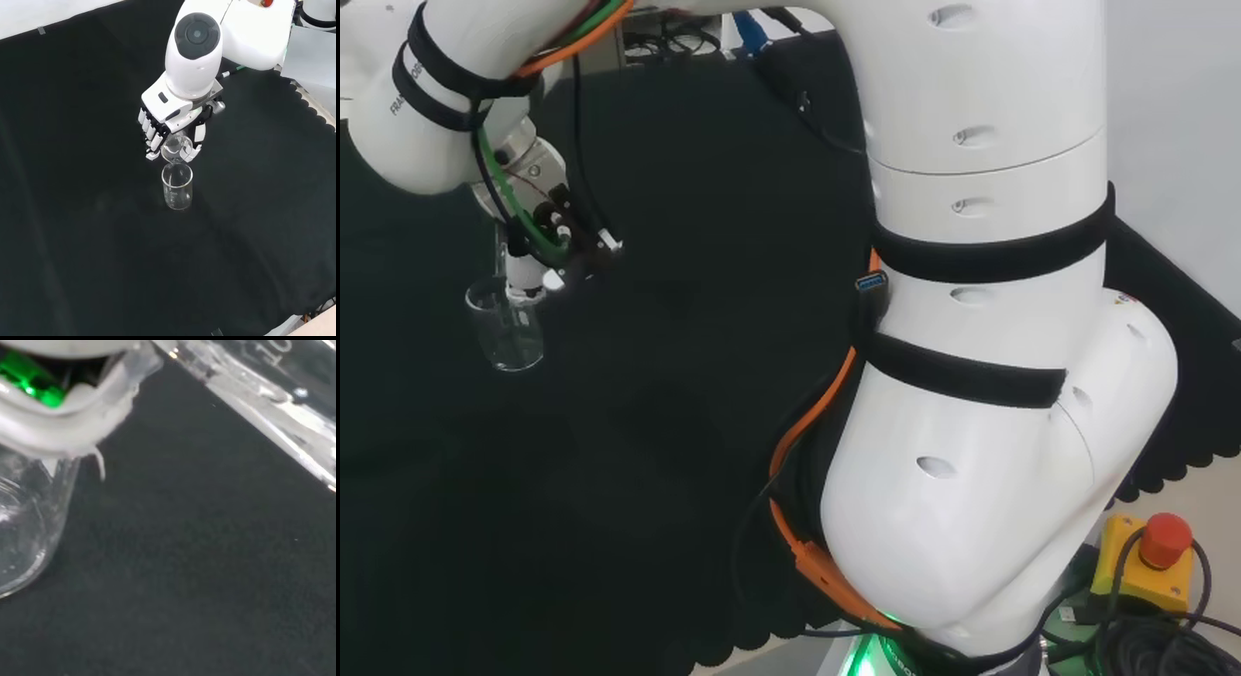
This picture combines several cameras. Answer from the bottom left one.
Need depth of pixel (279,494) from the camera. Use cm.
28.0 centimetres
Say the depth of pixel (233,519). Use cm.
26.1 centimetres
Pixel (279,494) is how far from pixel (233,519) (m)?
0.034 metres
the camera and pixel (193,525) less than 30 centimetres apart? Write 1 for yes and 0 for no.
1
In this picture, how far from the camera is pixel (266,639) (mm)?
227 millimetres
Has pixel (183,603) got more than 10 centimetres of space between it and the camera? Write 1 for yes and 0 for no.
1
